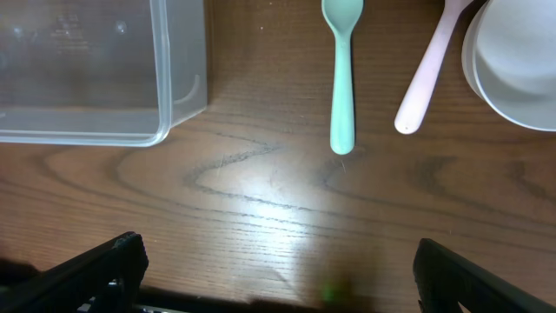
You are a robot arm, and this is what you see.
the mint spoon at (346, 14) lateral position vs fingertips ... right 5.6 cm
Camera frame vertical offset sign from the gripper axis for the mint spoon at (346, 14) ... up
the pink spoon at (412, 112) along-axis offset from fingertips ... 16.4 cm
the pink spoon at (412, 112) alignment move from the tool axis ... right 11.7 cm and up 0.4 cm
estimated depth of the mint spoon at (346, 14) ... 22.7 cm
